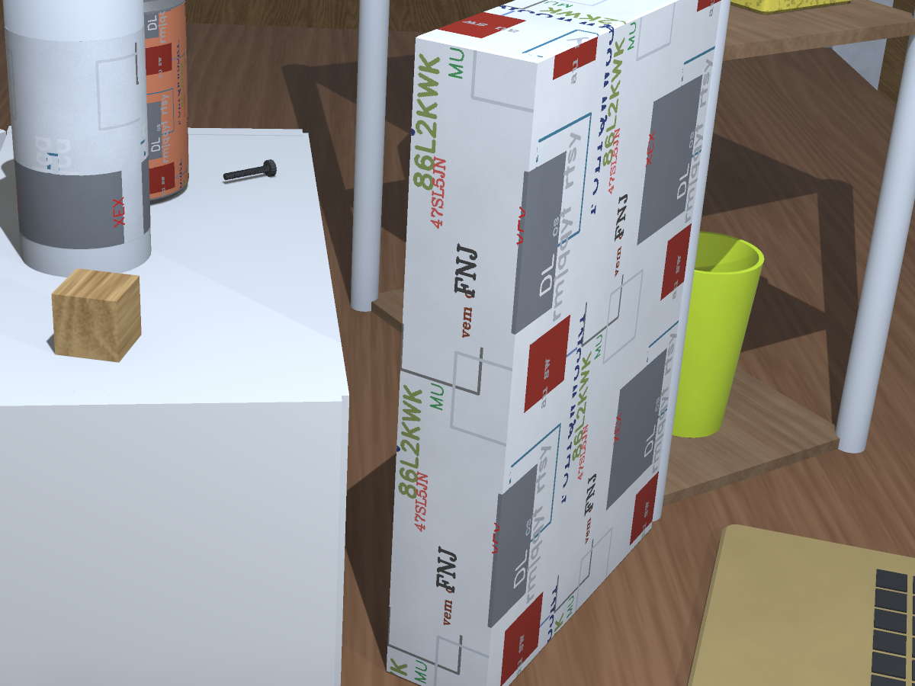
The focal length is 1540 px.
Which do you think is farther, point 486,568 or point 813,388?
point 813,388

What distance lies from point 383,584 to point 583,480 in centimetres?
12.9

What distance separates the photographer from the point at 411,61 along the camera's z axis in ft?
5.63

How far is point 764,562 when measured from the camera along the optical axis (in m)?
0.82

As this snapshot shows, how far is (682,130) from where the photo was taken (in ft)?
2.43

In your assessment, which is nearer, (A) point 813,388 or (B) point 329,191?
(A) point 813,388

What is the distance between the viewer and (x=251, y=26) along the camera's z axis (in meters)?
1.81

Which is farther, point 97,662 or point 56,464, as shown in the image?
point 97,662

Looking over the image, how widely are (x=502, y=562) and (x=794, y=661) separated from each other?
0.544ft

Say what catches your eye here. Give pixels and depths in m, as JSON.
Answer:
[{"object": "block", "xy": [96, 315], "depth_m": 0.655}]

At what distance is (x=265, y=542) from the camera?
26.27 inches

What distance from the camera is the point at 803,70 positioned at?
1.78m

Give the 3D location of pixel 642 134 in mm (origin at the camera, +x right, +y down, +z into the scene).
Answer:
(84, -94, 696)

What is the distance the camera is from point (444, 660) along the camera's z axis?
2.355 feet

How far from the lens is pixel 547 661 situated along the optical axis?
75.5 centimetres

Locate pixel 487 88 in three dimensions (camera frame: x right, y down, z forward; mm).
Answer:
(12, -99, 597)

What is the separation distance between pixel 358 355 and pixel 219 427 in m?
0.41

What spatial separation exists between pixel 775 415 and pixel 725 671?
28.3 centimetres
